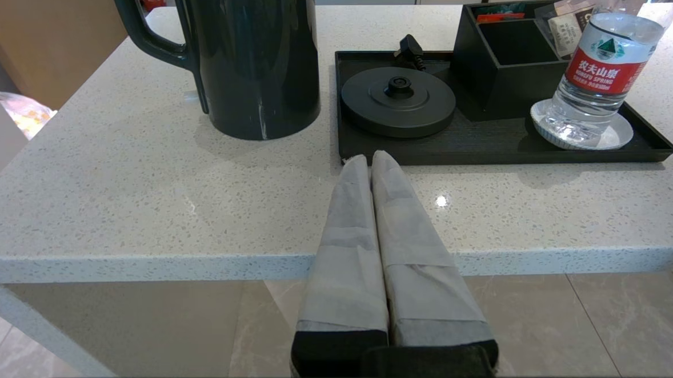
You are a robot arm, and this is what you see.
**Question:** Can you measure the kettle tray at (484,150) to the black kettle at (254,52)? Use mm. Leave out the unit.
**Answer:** 271

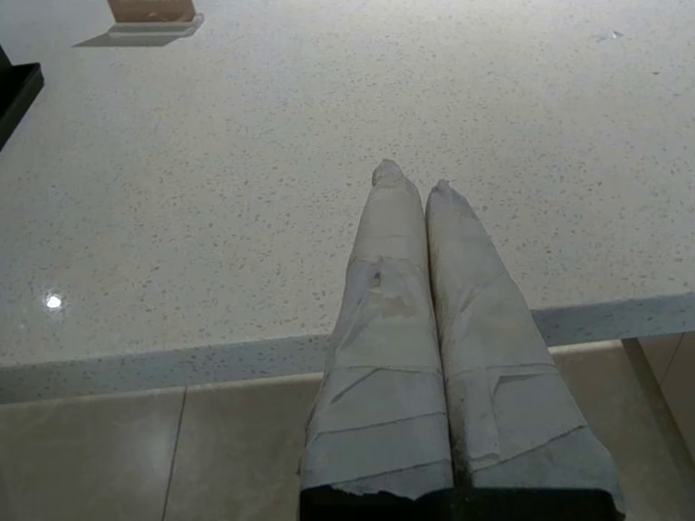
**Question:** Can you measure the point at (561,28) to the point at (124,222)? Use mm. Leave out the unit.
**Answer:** 432

